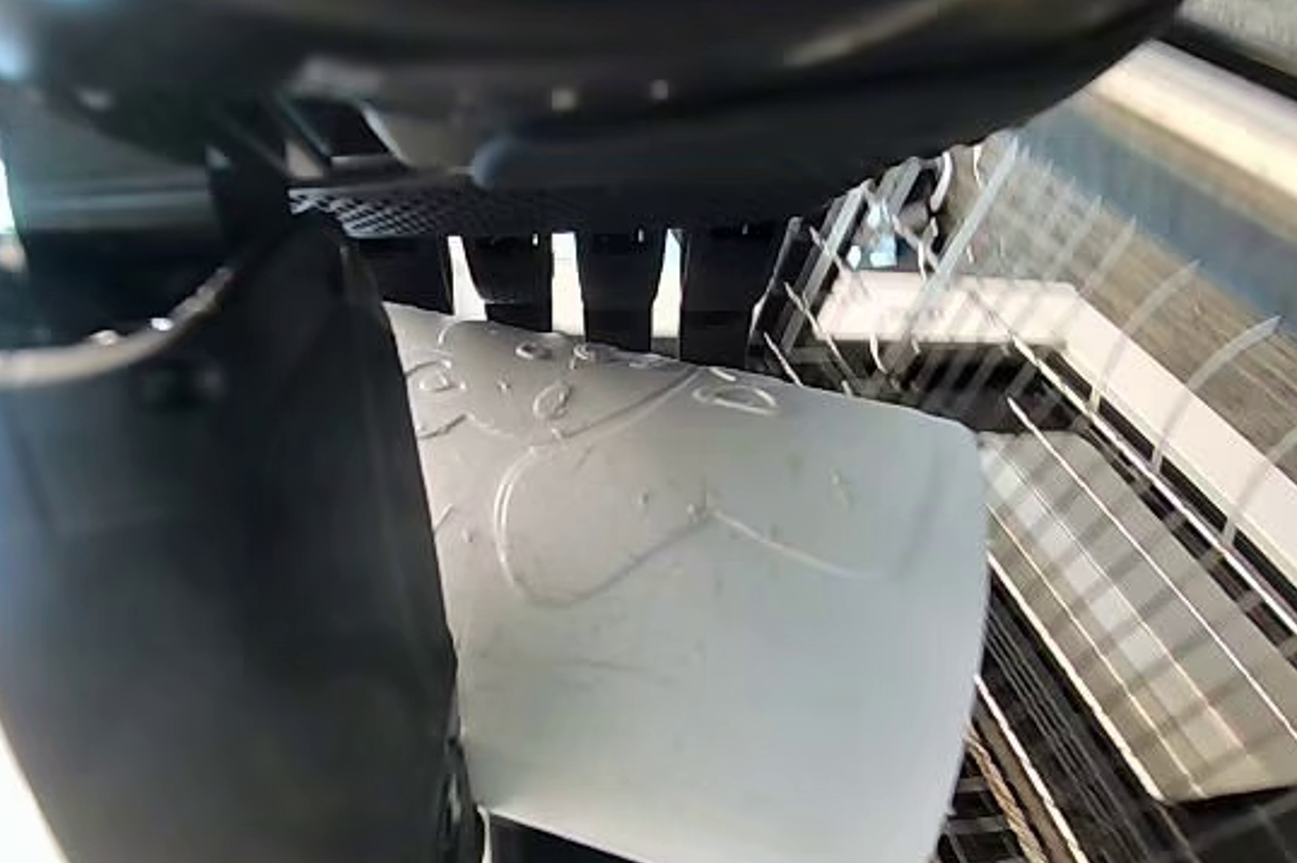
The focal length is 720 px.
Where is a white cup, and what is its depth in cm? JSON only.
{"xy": [719, 618], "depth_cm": 7.7}
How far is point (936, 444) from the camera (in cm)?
8.4
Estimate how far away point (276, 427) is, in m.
0.05
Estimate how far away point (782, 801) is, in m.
0.07
